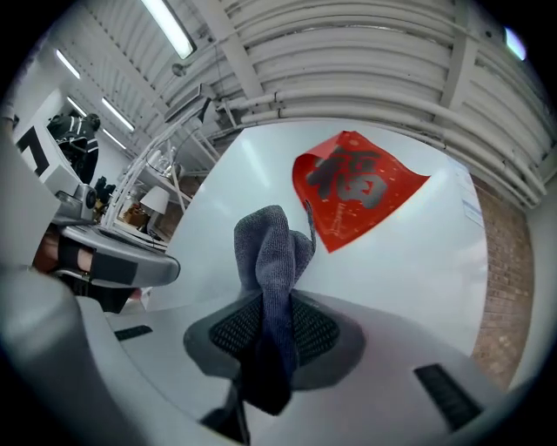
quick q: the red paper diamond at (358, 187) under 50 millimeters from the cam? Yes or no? No
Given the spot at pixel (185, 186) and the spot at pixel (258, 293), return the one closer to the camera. It's the spot at pixel (258, 293).
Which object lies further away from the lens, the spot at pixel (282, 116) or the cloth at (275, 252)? The more distant is the spot at pixel (282, 116).
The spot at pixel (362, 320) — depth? It's 100 millimeters away.
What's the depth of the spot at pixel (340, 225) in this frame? The depth is 128 millimeters.
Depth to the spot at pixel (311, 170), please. Close to 153 millimeters.
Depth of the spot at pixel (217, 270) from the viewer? Estimated at 156 millimeters.
